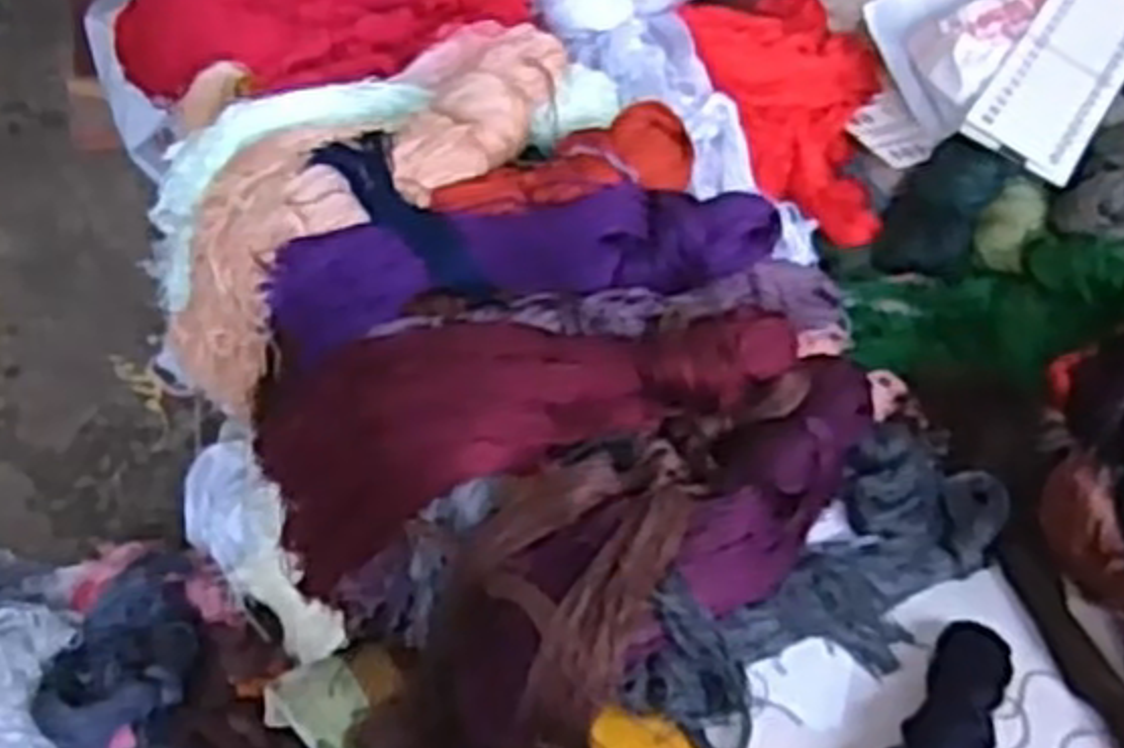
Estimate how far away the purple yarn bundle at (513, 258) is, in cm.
98.8
